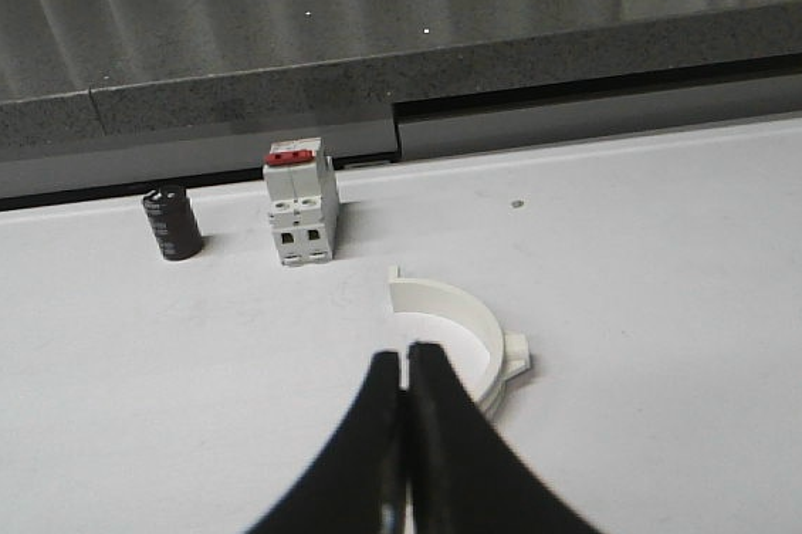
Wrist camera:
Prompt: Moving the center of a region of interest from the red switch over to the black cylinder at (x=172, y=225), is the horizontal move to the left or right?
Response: left

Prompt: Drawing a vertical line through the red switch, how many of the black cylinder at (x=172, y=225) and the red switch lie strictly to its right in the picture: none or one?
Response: none

